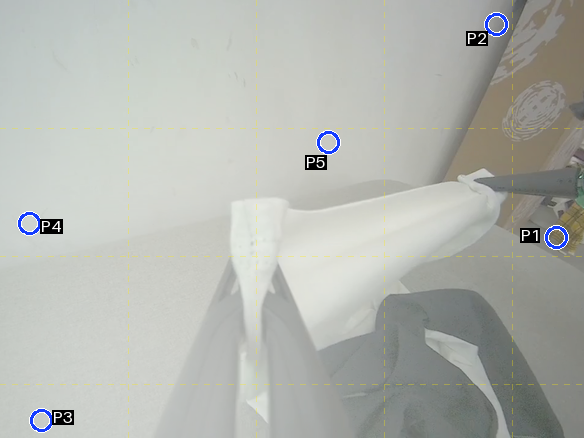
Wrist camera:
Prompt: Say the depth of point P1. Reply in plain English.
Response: The distance from the camera to point P1 comes out to 1355 millimeters.

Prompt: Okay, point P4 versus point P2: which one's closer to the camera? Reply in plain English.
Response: Of point P2 and point P4, the one nearer the lens is point P4.

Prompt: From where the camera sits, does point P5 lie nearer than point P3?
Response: No

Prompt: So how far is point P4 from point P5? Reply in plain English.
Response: The direct distance between point P4 and point P5 works out to 642 millimeters.

